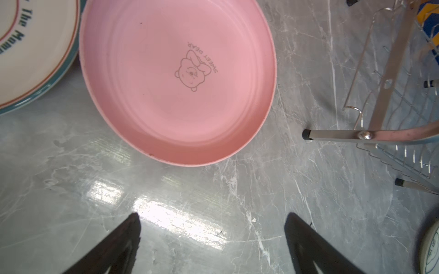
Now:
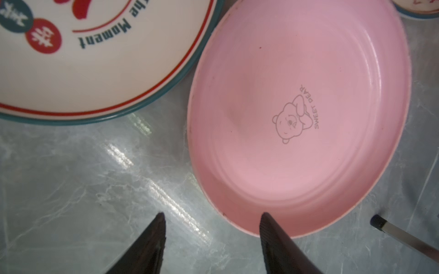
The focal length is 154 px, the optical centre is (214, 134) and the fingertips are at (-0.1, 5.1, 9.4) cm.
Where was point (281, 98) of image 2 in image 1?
[175, 56]
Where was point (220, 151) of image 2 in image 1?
[140, 113]
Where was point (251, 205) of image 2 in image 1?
[190, 149]
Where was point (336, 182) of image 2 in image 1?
[251, 108]
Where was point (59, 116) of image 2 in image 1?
out of view
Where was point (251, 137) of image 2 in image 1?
[163, 94]
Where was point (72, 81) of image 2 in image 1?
out of view
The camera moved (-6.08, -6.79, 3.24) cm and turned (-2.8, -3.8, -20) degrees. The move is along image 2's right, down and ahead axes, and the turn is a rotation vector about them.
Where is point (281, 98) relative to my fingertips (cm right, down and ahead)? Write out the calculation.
Same point in image 1: (175, 56)
Lens distortion: small
Corrected for the turn = (175, 56) rotated by (2.8, 3.8, 20) degrees = (215, 40)
Disparity in x = 215 - 281 = -66 px
Pixels from centre = 215 - 214 = 1 px
Depth = (focal length * move right - pixels from centre * move ahead) / disparity = (154 * (-6.08) - 1 * 3.24) / (-66) = (-936.32 - 3.24) / (-66) = -939.56 / (-66) = 14.2 cm
Right of the camera ~ 6.2 cm
Down from the camera ~ -3.1 cm
Offset = (right, down, depth) - fingertips = (6.2, -3.1, 14.2) - (-0.1, 5.1, 9.4) = (6.3, -8.2, 4.8) cm
Is that point where the fingertips would close? no
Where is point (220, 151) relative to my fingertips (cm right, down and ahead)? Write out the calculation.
Same point in image 1: (140, 113)
Lens distortion: small
Corrected for the turn = (140, 113) rotated by (2.8, 3.8, 20) degrees = (164, 84)
Disparity in y = 84 - 151 = -67 px
Pixels from centre = 84 - 134 = -50 px
Depth = (focal length * move down - pixels from centre * move ahead) / disparity = (154 * (-6.79) - (-50) * 3.24) / (-67) = (-1045.66 - (-162)) / (-67) = -883.66 / (-67) = 13.2 cm
Right of the camera = (x - centre x) * depth / focal length = (220 - 214) * 13.2 / 154 = 0.5 cm
Down from the camera = (y - centre y) * depth / focal length = (151 - 134) * 13.2 / 154 = 1.5 cm
Offset = (right, down, depth) - fingertips = (0.5, 1.5, 13.2) - (-0.1, 5.1, 9.4) = (0.6, -3.6, 3.8) cm
Is that point where the fingertips would close? no
